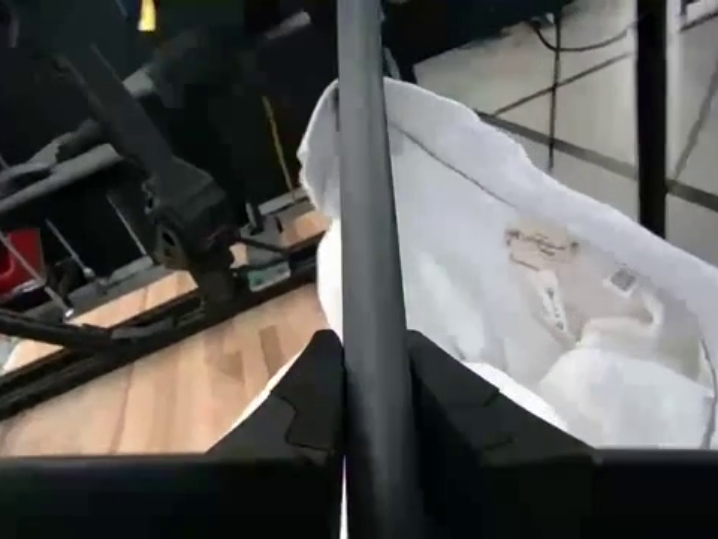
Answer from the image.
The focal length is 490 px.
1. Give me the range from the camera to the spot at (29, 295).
80.7 inches.
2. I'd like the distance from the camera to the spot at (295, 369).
3.2 inches.
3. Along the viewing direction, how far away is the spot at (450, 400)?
2.9 inches.
